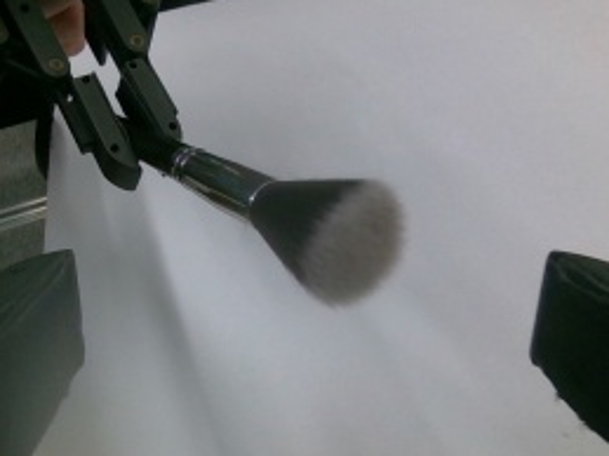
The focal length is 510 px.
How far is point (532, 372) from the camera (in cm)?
19.5
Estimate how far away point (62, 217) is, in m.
0.301
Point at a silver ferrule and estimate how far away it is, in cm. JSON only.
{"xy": [229, 184], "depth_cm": 13.1}
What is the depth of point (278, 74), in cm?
38.1
